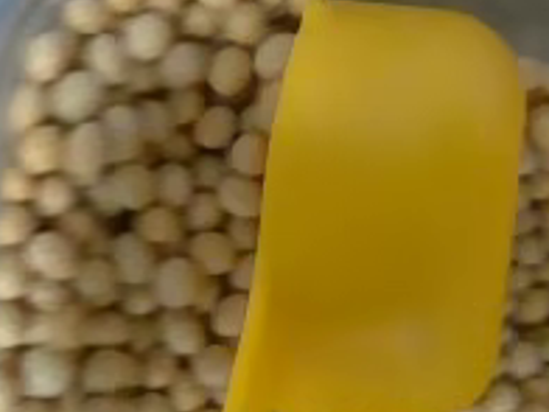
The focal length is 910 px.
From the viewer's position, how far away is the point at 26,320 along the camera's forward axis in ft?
0.41

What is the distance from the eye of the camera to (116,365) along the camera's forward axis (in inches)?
5.03

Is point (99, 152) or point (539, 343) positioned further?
point (539, 343)

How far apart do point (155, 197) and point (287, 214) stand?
0.02 metres

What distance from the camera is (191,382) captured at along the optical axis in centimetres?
13.3

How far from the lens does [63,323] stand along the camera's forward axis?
0.12 m

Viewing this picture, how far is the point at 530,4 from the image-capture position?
0.15 meters

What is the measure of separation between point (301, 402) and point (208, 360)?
0.02 metres

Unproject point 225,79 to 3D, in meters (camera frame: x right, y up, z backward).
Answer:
(-0.007, 0.018, -0.132)

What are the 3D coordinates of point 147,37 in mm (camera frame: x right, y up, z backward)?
(-18, 24, -129)

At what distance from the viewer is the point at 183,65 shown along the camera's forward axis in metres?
0.13

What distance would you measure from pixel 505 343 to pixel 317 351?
47 millimetres

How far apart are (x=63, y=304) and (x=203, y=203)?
0.03m

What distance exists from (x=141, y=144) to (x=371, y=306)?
40mm

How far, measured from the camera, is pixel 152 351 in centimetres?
13.1

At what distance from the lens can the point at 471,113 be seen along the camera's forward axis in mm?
122

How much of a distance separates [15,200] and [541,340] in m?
0.09

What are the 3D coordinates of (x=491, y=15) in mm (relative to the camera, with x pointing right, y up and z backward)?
(34, 30, -149)

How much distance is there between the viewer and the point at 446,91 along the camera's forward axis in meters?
0.12

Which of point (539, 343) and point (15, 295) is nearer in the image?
point (15, 295)

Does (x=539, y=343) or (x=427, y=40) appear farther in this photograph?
(x=539, y=343)
